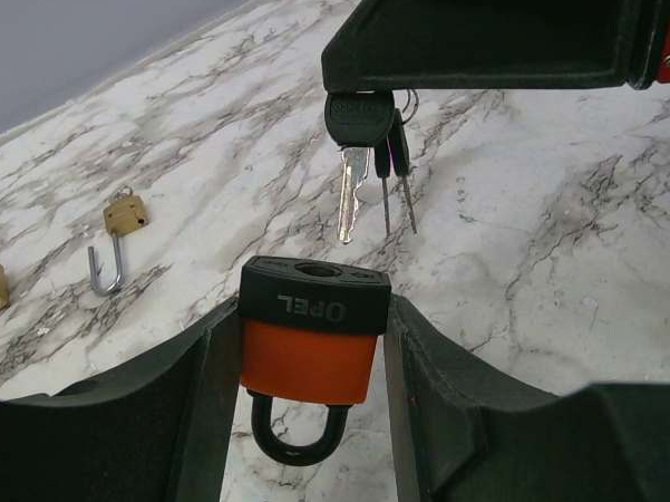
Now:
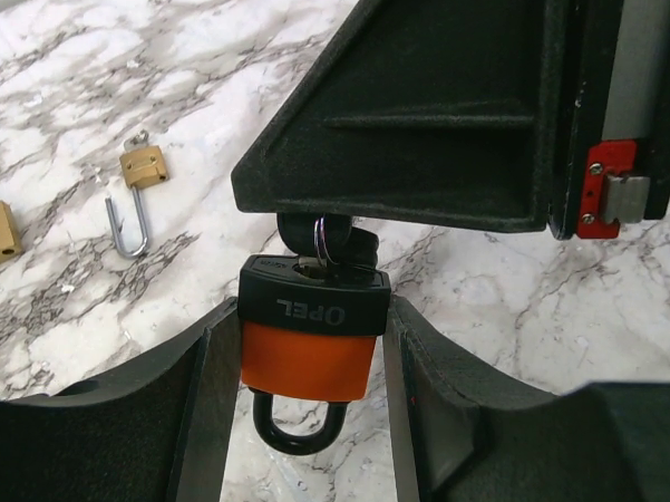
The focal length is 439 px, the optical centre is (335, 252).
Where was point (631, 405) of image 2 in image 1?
on the gripper
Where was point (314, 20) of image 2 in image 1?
[284, 83]
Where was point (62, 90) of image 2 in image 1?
[66, 174]
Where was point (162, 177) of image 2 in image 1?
[140, 221]
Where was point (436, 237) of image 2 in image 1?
[408, 227]
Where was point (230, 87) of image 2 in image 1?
[209, 144]
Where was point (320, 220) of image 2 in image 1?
moved
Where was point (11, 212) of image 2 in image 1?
[4, 273]
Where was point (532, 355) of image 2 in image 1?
[531, 324]
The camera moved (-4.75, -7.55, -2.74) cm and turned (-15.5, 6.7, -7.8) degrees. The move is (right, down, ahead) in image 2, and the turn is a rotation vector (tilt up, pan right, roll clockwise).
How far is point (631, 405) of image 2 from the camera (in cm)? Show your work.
Same point in image 1: it moves with the camera, so can't triangulate
Depth by eye ≈ 3.3 cm
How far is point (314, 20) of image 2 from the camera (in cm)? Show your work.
Same point in image 1: (284, 83)
Lens distortion: small
Corrected for the turn = (284, 83) rotated by (15.5, -6.7, 7.8) degrees = (255, -89)
Parallax in y = -89 − 20 = -109 px
Pixels from centre = -89 − 252 = -341 px
Depth = (focal length × move down − pixels from centre × move ahead) / parallax = (439 × (-7.55) − (-341) × (-2.74)) / (-109) = (-3314.45 − 934.34) / (-109) = -4248.79 / (-109) = 39.0 cm
